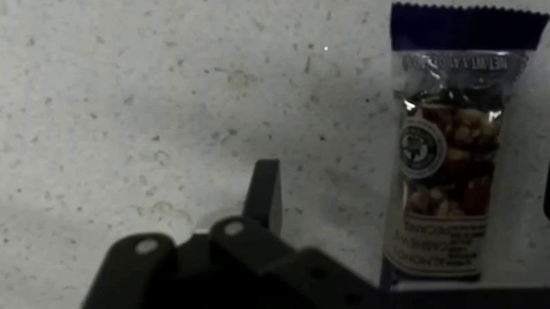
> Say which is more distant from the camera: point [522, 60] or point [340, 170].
Point [340, 170].
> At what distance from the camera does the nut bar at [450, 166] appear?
~154 mm.
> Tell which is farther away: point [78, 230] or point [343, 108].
Point [78, 230].
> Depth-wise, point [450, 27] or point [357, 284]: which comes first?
Point [357, 284].
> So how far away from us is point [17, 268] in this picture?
~214 mm.
